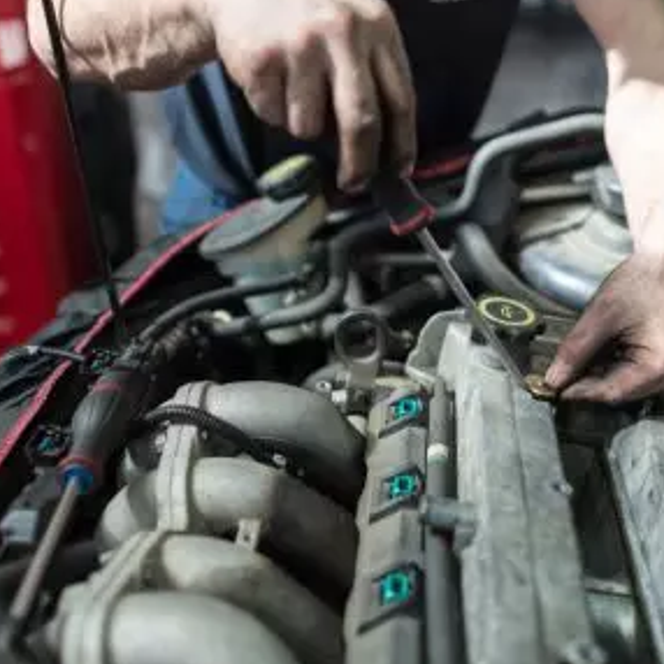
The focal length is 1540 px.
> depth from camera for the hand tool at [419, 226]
Approximately 1059 mm
